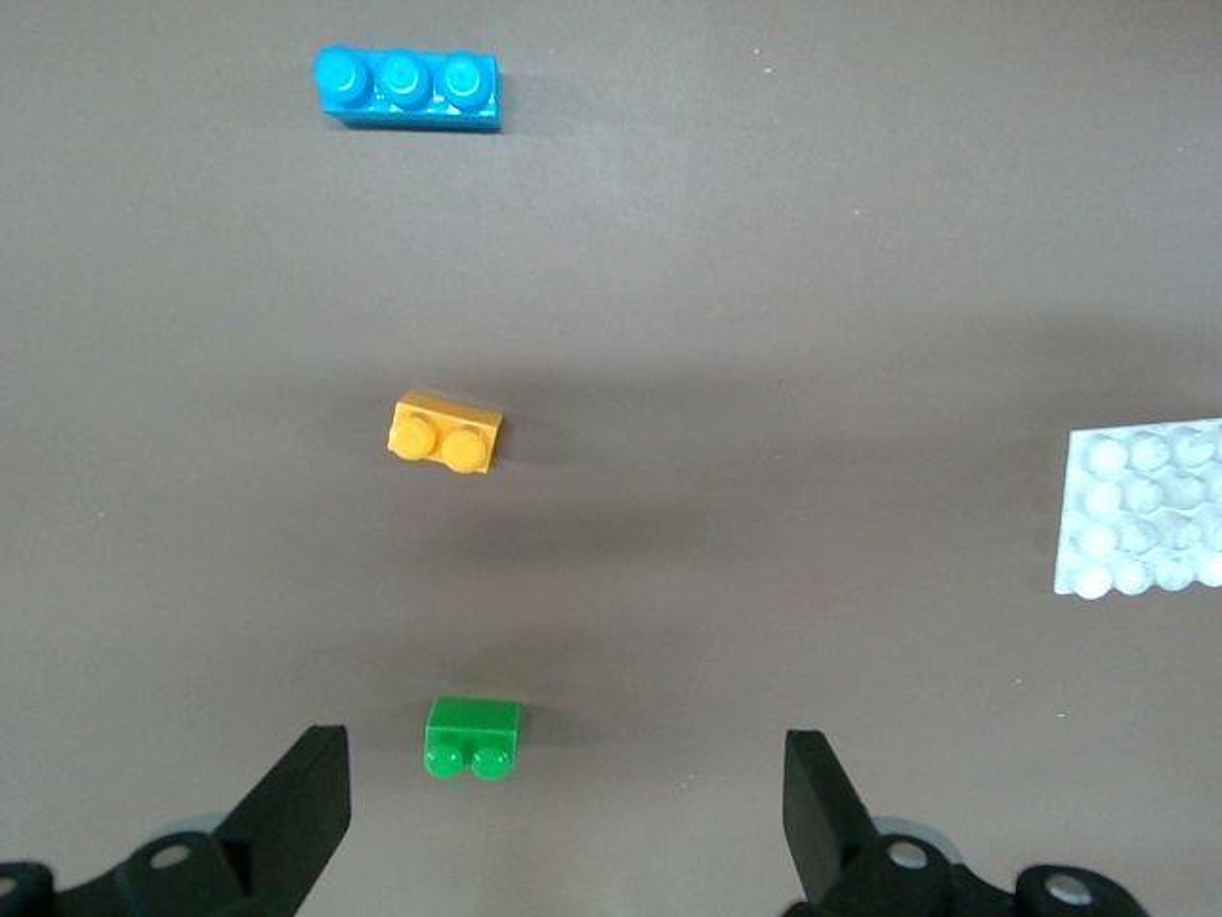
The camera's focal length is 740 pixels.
If the left half of the photo were blacked out, could you still see the blue three-stud brick near x=396, y=86?
no
With y measured upward from the image's bottom edge, which of the blue three-stud brick near x=396, y=86 or the green two-stud brick near x=468, y=734 comes first when sorting by y descending?
the blue three-stud brick
